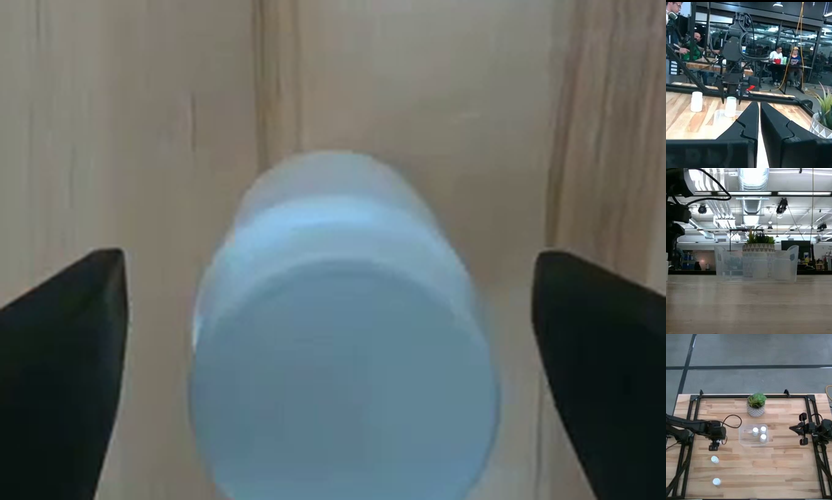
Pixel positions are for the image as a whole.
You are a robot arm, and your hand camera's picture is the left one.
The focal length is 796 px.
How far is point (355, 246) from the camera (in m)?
0.09
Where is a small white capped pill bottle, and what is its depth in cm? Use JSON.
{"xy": [344, 349], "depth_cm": 9.0}
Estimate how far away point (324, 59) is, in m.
0.16
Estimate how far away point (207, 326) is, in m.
0.09
